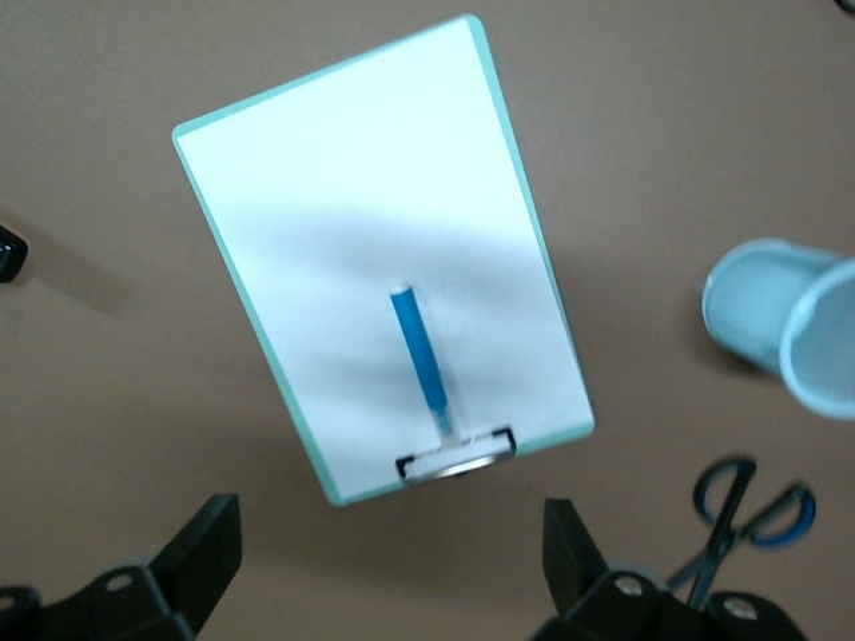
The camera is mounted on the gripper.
What distance lies between the blue marker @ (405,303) and the tips of the gripper?
=> 21.6 cm
How much does the wrist need to advance for the fingertips to be even with the clipboard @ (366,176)?
=> 21.2 cm
You're looking through the wrist camera. How would you move to aim straight at the clipboard?
=> Left 3.2 cm, up 13.7 cm
